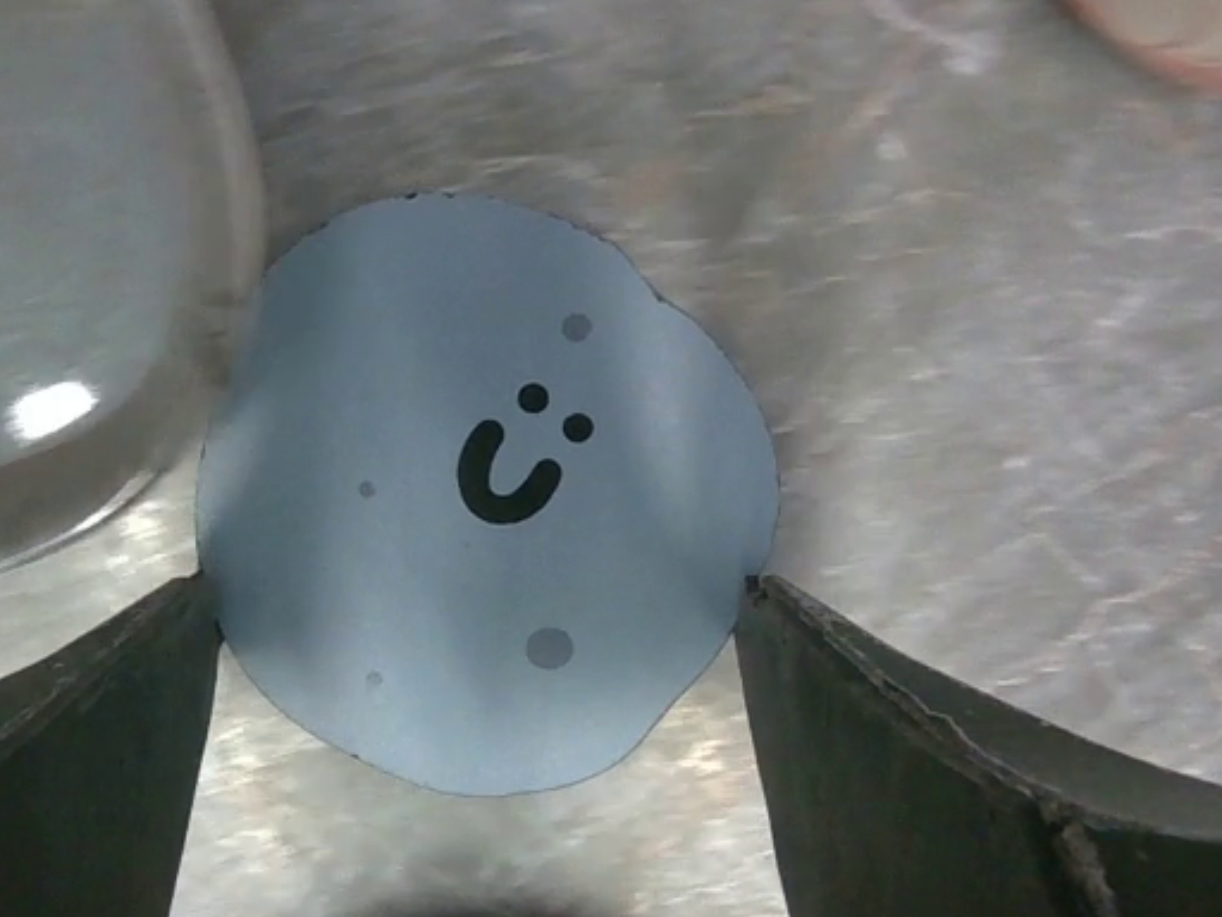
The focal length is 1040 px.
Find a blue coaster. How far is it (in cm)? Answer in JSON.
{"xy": [483, 526], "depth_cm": 14.6}
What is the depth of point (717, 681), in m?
0.157
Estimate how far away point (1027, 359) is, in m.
0.144
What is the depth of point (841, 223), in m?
0.139
